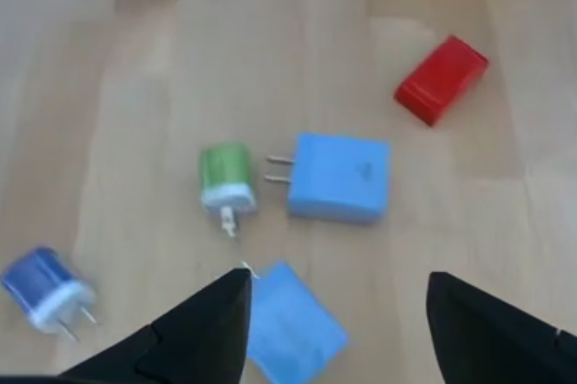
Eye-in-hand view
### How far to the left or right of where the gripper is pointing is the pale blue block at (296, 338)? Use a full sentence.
Measured sideways from the fingers, the position of the pale blue block at (296, 338) is 1.0 cm left.

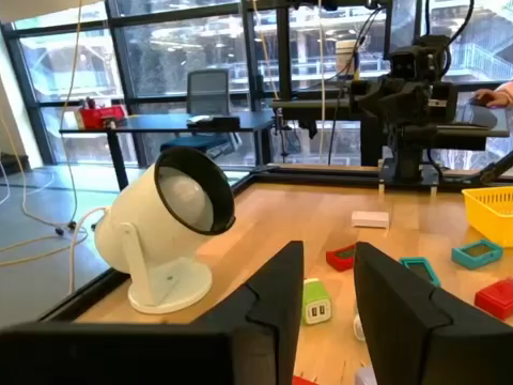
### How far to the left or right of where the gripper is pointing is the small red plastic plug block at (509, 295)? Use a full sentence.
Measured sideways from the fingers, the position of the small red plastic plug block at (509, 295) is 22.4 cm right.

